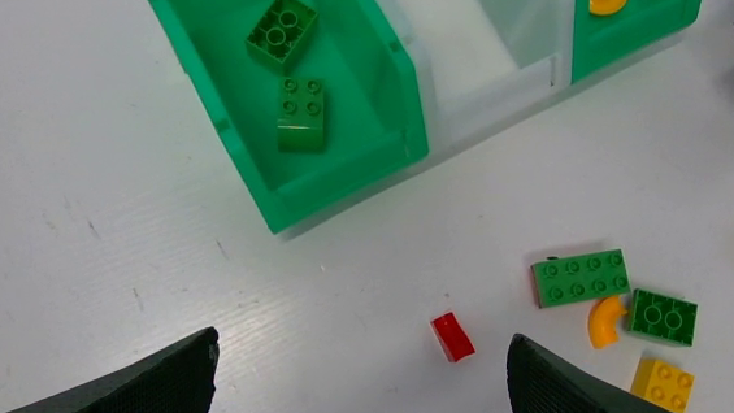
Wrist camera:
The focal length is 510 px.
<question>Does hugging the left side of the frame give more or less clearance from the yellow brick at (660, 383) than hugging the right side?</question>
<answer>more</answer>
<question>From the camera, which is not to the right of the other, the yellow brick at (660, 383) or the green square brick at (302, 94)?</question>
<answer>the green square brick</answer>
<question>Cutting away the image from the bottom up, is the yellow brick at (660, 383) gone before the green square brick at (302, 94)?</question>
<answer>yes</answer>
